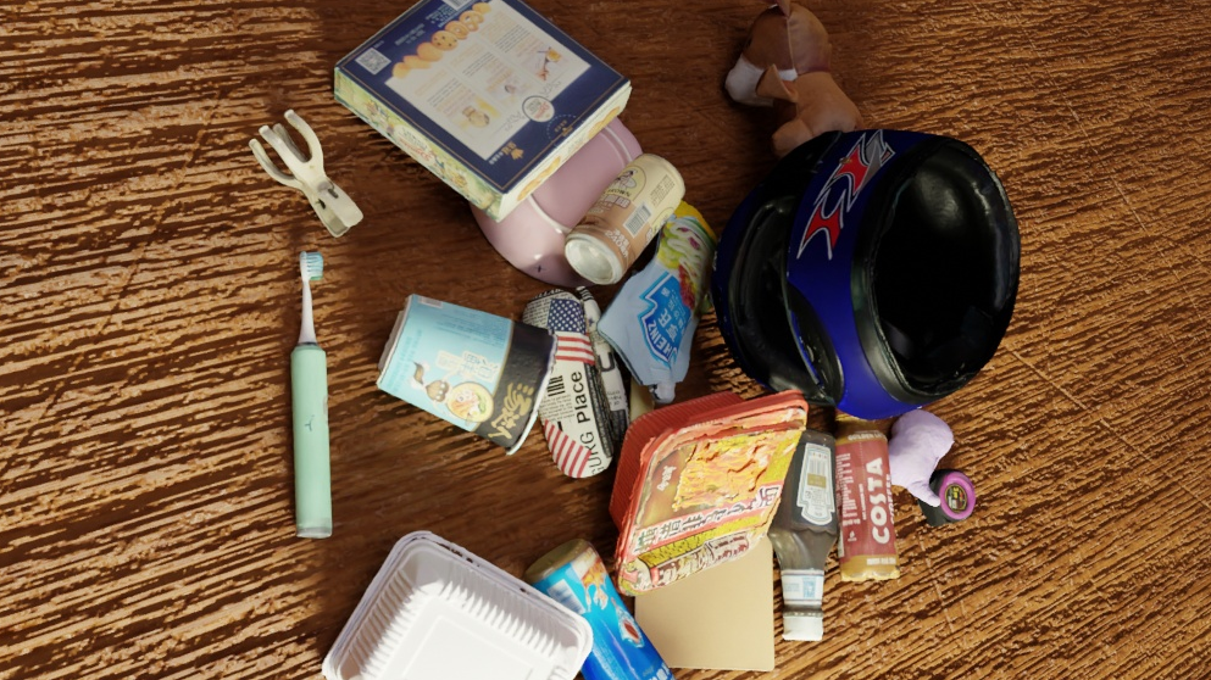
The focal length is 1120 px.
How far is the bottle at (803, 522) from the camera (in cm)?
104.7
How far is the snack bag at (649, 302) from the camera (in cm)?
100.6
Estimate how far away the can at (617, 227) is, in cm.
96.9
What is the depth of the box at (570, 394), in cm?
95.7
